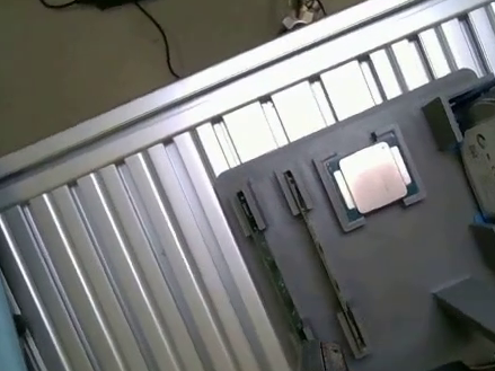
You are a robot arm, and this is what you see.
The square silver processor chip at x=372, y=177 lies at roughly thirty-one centimetres from the camera.
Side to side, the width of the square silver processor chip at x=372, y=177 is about five centimetres.
